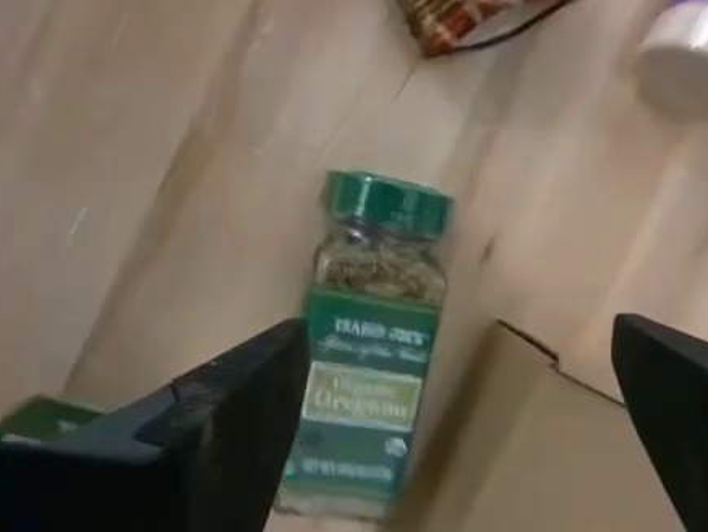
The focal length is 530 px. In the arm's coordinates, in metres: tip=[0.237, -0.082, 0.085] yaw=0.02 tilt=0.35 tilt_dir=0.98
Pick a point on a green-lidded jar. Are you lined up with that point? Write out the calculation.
Green-lidded jar: pixel (370, 338)
Going straight down, the gripper lands at: (404, 295)
Offset right in the picture ~ -0.010 m
Offset up in the picture ~ -0.013 m
Picture right, in the arm's axes = (cos(yaw), sin(yaw)) = (cos(0.02), sin(0.02)) = (1.000, 0.020)
Picture up, in the arm's axes = (-sin(yaw), cos(yaw)) = (-0.020, 1.000)
Move = offset right * picture right + offset up * picture up = -0.010 * (1.000, 0.020) + (-0.013) * (-0.020, 1.000) = (-0.010, -0.013) m
Target = tip + move = (0.237, -0.082) + (-0.010, -0.013) = (0.227, -0.095) m
Length of the move = sqrt((-0.010)**2 + (-0.013)**2) = 0.016 m
Lined up (within 0.02 m)? 0.016 < 0.02, so yes
